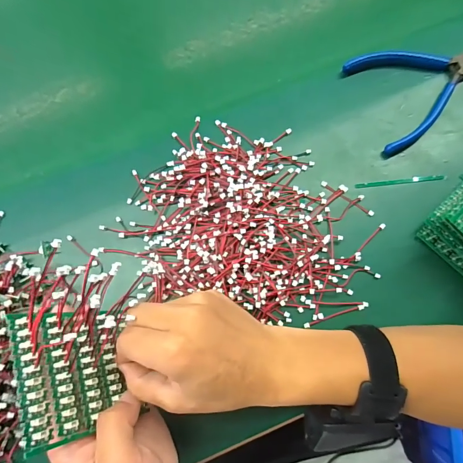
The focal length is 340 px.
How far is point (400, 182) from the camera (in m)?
0.326
